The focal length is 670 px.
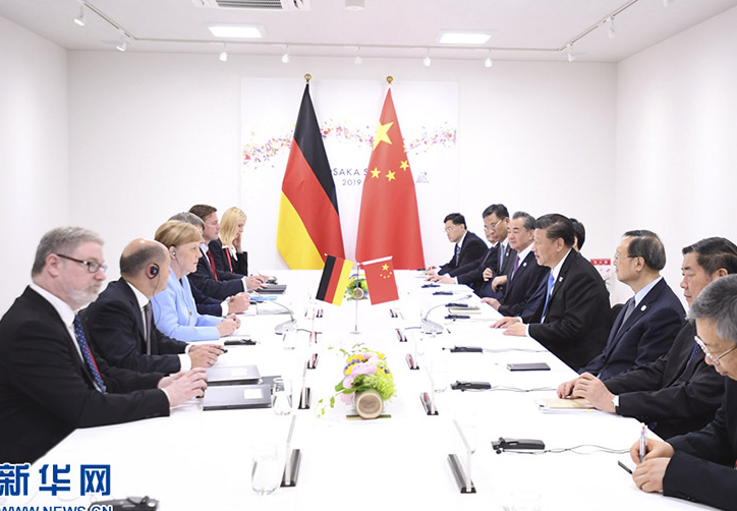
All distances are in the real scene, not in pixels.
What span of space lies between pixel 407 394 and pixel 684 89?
574 centimetres

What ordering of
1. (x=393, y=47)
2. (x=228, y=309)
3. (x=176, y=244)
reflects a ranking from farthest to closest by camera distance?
1. (x=393, y=47)
2. (x=228, y=309)
3. (x=176, y=244)

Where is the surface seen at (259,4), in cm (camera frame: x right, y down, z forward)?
(-95, -219, 582)

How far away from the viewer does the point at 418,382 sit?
2.86m

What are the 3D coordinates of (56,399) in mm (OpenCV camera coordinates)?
(-1021, 471, 2196)

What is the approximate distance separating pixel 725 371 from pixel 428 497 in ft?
2.94

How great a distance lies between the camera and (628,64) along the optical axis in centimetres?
825

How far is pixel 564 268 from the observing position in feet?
13.6

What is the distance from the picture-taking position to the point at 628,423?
231 centimetres

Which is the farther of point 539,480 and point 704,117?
point 704,117

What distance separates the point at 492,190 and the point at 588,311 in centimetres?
485

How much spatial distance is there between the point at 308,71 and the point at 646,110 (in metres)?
4.11

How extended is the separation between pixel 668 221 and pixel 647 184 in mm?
743

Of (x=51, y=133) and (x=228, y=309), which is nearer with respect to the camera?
(x=228, y=309)

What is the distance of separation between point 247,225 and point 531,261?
14.2ft

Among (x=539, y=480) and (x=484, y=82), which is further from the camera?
(x=484, y=82)

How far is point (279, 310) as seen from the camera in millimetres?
4761

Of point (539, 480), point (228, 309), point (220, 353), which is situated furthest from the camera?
point (228, 309)

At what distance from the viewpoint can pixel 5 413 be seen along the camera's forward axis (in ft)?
7.31

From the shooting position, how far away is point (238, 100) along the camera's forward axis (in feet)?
27.4

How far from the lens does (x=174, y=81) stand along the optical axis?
8.29 metres

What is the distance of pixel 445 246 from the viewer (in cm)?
874

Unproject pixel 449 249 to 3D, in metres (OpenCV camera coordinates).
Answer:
(1.07, -0.07, 8.74)
